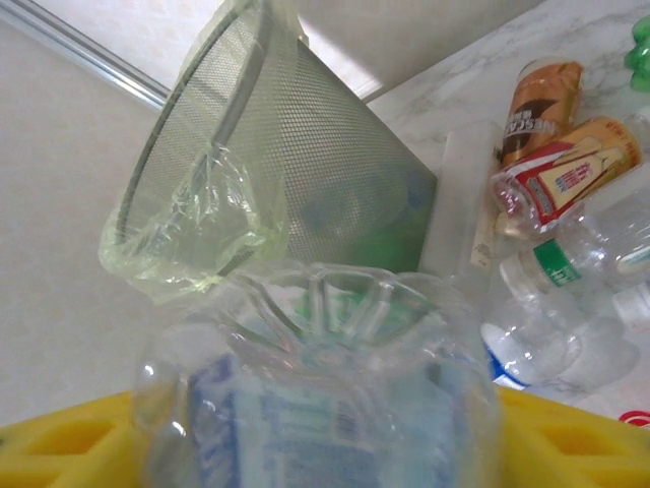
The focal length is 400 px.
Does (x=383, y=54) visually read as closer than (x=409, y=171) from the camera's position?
No

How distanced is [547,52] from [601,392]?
0.362 meters

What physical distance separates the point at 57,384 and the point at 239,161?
21.87 inches

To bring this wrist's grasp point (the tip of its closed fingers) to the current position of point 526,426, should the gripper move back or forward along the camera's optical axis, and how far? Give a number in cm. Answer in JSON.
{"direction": "back", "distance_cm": 2.5}

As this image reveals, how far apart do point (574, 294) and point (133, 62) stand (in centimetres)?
79.1

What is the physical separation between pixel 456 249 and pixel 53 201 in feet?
2.063

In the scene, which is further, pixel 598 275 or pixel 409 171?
pixel 409 171

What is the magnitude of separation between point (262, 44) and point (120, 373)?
1.986 ft

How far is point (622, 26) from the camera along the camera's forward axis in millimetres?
389

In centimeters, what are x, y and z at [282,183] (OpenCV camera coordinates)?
(-3.1, -4.7, 29.3)

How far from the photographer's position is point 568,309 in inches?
12.71

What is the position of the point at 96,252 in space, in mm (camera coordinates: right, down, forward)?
(-386, 9, 672)

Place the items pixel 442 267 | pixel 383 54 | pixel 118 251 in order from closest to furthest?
pixel 118 251
pixel 442 267
pixel 383 54

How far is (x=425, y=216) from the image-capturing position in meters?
0.406

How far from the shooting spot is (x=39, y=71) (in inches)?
26.22

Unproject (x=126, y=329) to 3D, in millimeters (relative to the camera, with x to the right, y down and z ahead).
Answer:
(-341, 142, 682)

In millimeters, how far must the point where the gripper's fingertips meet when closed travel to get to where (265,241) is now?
218

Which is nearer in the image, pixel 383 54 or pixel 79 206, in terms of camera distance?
pixel 383 54

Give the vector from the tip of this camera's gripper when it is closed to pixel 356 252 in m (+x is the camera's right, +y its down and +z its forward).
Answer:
(0.029, -0.031, 0.272)

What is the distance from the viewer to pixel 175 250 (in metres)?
0.281

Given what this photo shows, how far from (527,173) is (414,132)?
0.920ft

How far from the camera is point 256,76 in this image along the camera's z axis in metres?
0.268

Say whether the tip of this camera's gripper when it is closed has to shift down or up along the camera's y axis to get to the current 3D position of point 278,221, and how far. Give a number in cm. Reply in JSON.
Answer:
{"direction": "up", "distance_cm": 5.6}

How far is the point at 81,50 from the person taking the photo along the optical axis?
2.286 ft

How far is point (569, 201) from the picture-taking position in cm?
30.1

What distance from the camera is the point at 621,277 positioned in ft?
0.928

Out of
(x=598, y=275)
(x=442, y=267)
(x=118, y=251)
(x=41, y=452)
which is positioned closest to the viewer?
(x=41, y=452)
